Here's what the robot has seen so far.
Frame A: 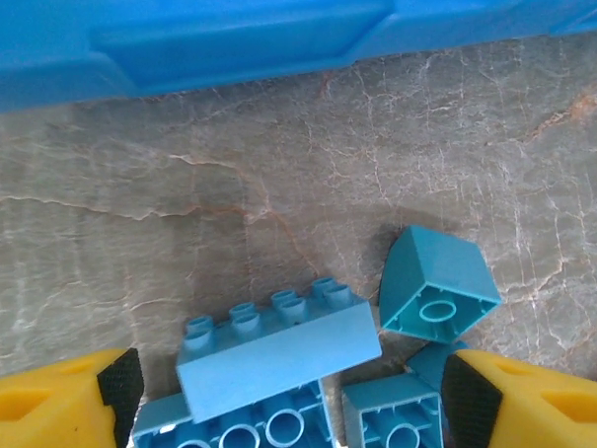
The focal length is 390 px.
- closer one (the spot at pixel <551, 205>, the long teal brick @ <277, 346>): the long teal brick @ <277, 346>
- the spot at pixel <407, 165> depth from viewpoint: 16.3 centimetres
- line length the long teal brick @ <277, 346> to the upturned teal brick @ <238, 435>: 3.8 centimetres
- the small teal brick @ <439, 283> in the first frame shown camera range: 13.2 centimetres
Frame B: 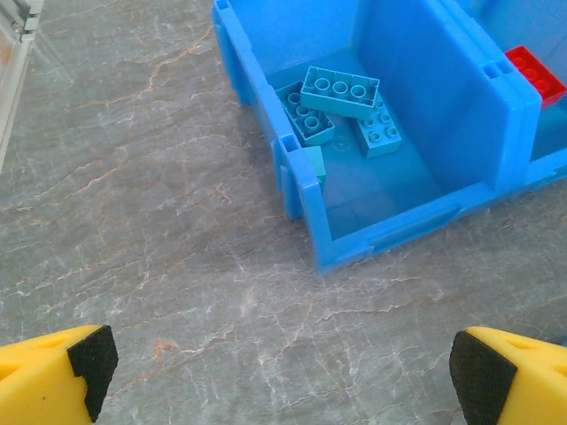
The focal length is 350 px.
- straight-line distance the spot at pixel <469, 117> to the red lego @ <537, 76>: 15.0 centimetres
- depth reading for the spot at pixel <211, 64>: 38.8 centimetres
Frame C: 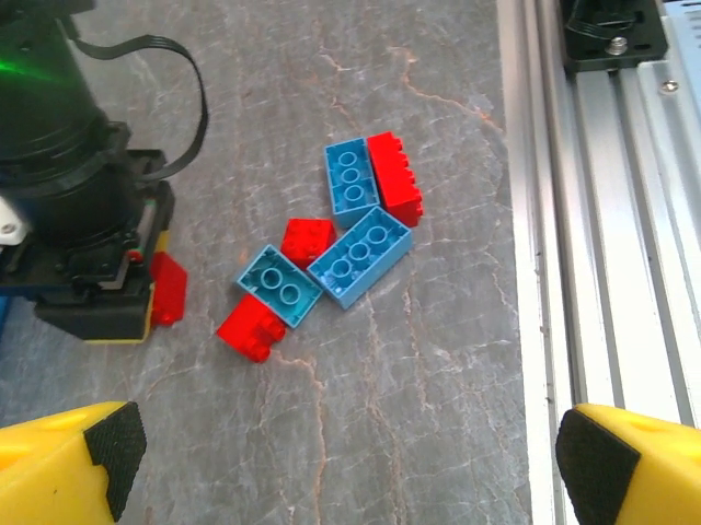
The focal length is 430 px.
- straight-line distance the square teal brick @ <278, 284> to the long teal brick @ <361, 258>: 5.6 centimetres
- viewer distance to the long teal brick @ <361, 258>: 27.2 centimetres
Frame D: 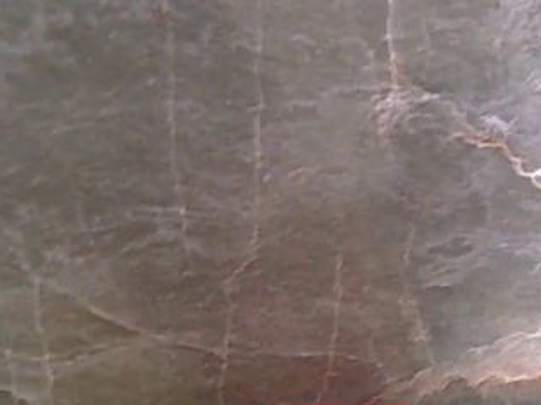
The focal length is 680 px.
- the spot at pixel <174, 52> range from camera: 7.6 centimetres
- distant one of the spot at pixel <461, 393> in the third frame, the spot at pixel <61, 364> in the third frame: the spot at pixel <61, 364> in the third frame
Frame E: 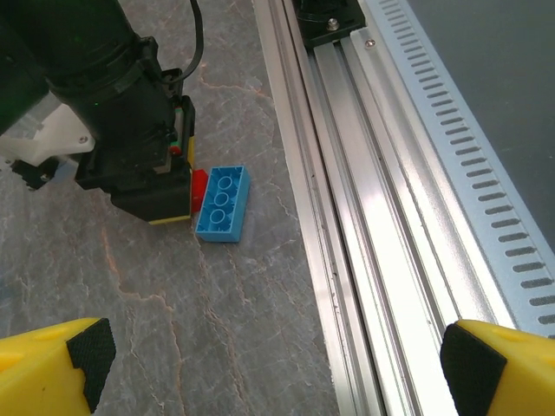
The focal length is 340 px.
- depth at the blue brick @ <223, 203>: 29.4 centimetres
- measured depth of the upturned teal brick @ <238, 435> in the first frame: 13.2 centimetres
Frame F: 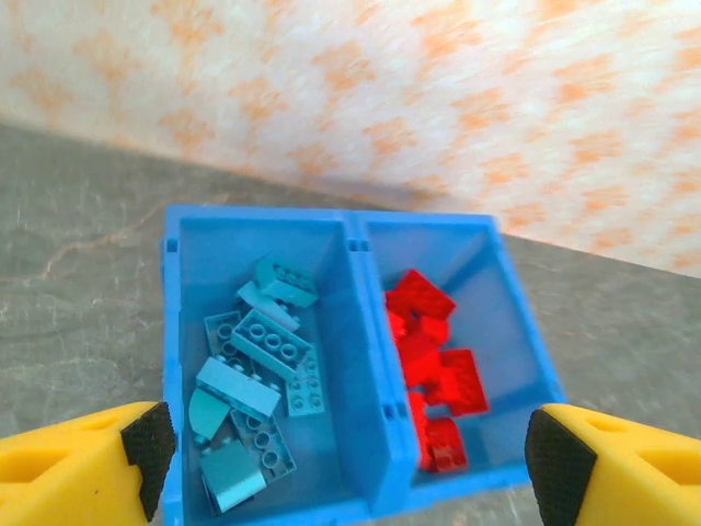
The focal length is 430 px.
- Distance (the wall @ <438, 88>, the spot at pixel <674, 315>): 49.6 centimetres
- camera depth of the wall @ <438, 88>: 41.5 centimetres
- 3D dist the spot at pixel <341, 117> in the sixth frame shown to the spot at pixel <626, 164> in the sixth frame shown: 32.7 centimetres
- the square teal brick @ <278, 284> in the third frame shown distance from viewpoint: 27.7 centimetres
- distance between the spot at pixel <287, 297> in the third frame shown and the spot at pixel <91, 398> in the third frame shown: 15.2 centimetres
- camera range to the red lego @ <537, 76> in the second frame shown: 33.1 centimetres
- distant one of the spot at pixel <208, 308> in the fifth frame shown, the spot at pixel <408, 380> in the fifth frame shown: the spot at pixel <208, 308> in the fifth frame shown
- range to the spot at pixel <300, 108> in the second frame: 32.6 centimetres
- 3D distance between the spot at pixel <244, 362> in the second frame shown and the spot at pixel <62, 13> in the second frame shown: 46.9 centimetres
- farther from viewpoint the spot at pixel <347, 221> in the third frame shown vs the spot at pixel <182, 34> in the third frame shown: the spot at pixel <182, 34> in the third frame shown
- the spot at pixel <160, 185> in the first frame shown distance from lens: 14.1 centimetres
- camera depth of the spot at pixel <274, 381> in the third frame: 27.1 centimetres
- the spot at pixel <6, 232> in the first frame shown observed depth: 13.0 centimetres
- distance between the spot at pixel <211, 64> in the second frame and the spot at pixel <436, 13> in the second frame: 23.6 centimetres
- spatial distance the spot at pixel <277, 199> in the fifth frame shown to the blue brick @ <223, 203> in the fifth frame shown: 4.7 centimetres
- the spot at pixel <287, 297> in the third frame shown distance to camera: 28.7 centimetres
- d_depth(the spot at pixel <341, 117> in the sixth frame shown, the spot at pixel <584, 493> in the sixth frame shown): 37.4 centimetres
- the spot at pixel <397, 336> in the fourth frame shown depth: 9.3 centimetres
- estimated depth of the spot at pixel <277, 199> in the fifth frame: 29.8 centimetres
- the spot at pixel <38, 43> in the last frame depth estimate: 39.5 centimetres
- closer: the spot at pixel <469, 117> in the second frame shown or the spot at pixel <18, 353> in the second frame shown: the spot at pixel <18, 353> in the second frame shown
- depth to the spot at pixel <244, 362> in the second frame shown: 27.0 centimetres
